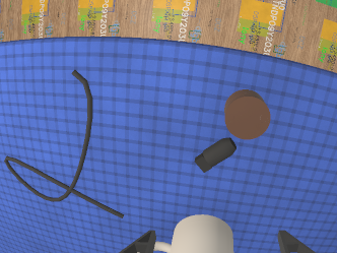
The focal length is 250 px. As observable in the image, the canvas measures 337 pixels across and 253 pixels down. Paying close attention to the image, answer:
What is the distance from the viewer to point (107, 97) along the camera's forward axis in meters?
0.222

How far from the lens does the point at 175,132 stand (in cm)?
22.2

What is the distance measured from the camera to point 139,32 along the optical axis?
0.979m

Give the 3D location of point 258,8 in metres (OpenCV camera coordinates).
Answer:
(0.317, -0.458, 0.858)

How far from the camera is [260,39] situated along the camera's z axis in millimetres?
900

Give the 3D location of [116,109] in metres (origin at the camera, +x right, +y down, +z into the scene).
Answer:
(-0.046, -0.016, 0.225)

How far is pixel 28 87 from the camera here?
0.234m

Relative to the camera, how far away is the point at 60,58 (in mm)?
217

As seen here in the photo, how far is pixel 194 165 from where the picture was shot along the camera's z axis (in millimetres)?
231

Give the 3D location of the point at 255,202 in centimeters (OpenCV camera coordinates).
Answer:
(8.6, 7.5, 23.4)

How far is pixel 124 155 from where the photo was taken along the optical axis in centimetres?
24.1

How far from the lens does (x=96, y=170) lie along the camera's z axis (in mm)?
254

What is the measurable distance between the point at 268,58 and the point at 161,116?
0.101m
